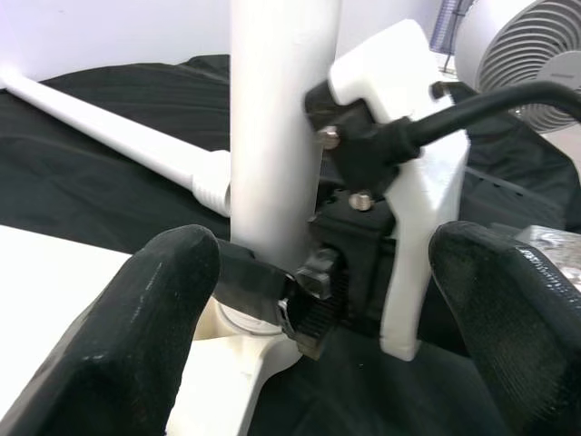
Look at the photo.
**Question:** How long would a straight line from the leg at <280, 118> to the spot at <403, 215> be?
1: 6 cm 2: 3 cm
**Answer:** 1

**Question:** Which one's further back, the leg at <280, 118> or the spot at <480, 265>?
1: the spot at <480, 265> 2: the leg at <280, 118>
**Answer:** 2

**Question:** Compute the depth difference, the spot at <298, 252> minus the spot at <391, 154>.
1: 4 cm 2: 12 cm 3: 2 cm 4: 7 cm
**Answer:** 4

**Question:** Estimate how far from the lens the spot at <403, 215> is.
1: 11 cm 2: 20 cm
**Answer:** 1

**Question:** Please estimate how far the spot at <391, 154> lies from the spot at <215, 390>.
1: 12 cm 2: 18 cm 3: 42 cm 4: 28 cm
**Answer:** 1

